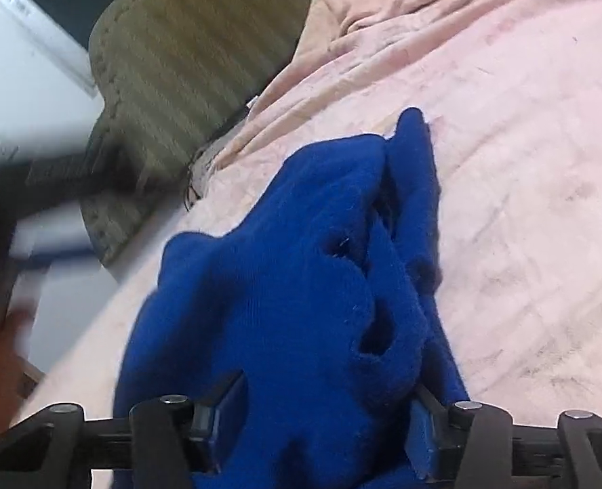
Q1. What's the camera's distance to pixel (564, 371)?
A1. 0.12 m

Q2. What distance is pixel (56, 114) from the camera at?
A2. 1.41 m

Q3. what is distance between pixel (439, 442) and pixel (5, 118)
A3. 1.66 m

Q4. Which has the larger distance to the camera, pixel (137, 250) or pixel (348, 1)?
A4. pixel (137, 250)

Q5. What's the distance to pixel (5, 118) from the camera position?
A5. 1.37 m

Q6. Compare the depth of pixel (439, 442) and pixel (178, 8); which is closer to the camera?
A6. pixel (439, 442)

